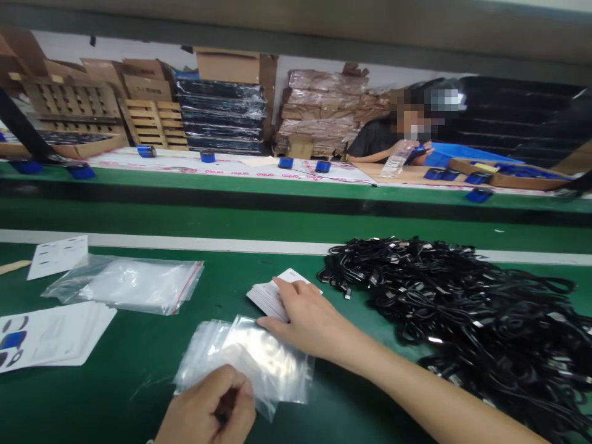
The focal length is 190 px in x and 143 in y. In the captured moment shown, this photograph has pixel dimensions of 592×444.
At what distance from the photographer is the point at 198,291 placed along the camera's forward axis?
29.1 cm

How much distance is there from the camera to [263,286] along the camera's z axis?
28.4 cm

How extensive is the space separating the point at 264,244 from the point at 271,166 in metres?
0.556

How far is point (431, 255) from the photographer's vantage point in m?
0.379

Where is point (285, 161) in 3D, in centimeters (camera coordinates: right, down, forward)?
(-4.9, -33.8, 81.6)

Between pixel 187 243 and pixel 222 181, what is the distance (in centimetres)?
38.3

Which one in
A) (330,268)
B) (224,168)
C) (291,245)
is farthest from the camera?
(224,168)

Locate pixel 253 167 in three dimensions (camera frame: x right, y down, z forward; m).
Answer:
(-0.179, -0.303, 0.788)

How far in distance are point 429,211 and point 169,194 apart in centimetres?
94.9

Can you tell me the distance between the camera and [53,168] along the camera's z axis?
521 mm

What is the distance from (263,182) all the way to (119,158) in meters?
0.590

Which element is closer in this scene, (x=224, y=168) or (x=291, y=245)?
(x=291, y=245)

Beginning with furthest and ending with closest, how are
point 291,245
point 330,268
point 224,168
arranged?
point 224,168
point 291,245
point 330,268

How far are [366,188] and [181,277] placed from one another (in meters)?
0.729

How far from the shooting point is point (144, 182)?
1.984ft

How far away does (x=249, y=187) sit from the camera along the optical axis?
2.211 feet

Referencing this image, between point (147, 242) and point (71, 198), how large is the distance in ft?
1.855

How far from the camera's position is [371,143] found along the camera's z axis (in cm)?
110.6

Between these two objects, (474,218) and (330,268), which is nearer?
(330,268)

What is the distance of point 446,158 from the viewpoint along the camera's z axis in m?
1.316

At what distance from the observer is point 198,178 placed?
64.9 cm

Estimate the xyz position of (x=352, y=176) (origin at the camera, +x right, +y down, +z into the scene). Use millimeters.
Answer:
(231, -252, 833)
